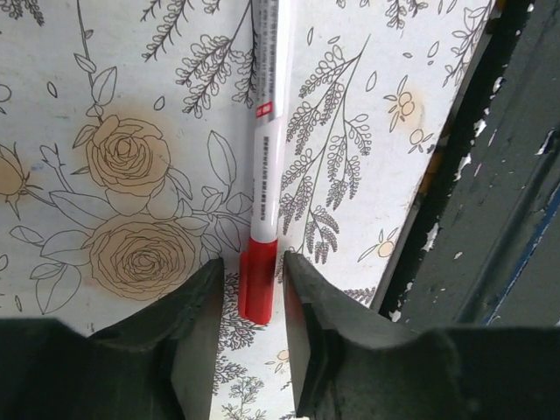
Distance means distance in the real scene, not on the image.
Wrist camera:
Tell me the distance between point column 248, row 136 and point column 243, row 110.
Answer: Approx. 0.009 metres
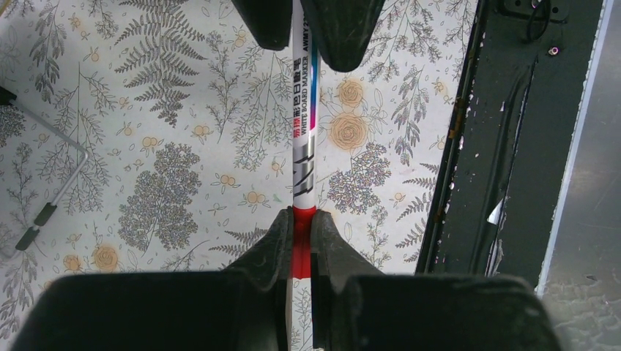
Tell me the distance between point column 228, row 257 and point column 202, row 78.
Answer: Approx. 0.200 metres
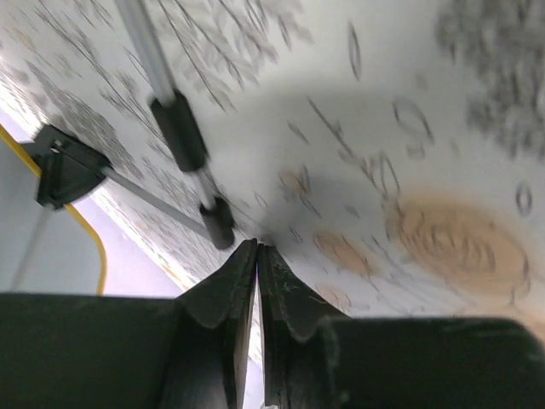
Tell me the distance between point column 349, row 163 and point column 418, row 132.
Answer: Approx. 0.019 metres
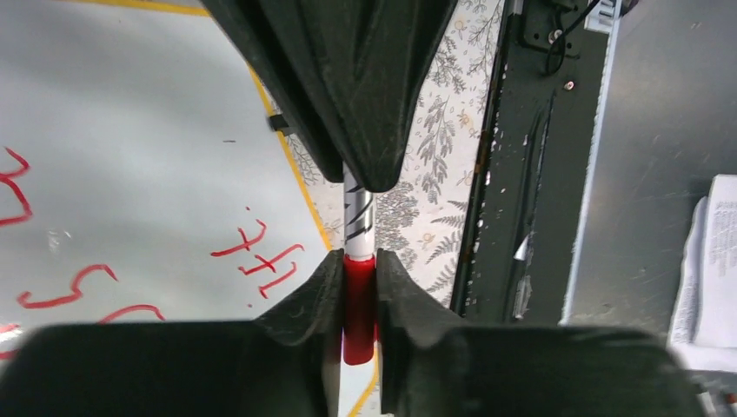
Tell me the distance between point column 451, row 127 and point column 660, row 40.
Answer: Approx. 0.278 metres
